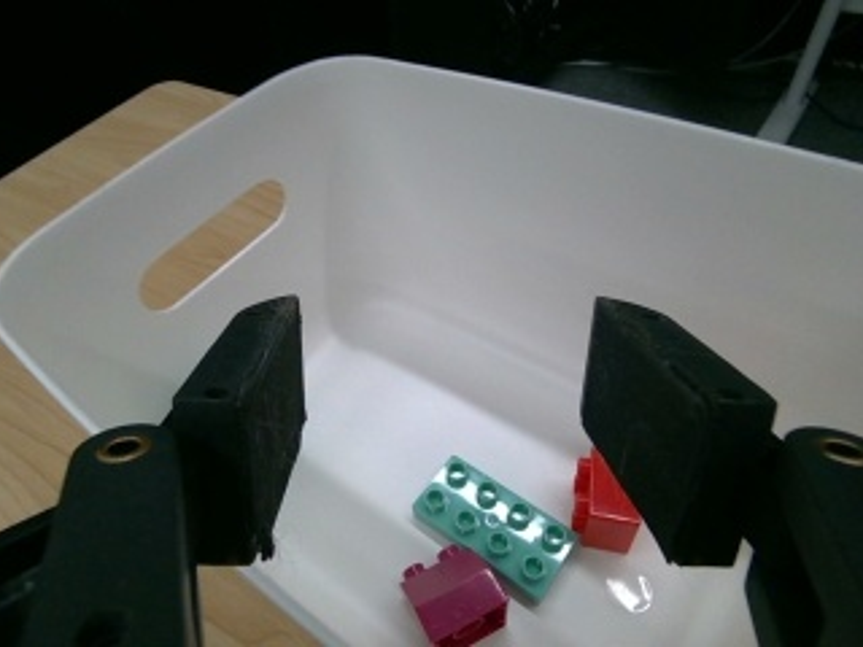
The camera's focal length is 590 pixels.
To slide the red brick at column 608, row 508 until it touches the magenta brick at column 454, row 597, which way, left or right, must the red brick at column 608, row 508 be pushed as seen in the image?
left

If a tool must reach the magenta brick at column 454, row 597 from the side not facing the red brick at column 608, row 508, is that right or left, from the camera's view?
left

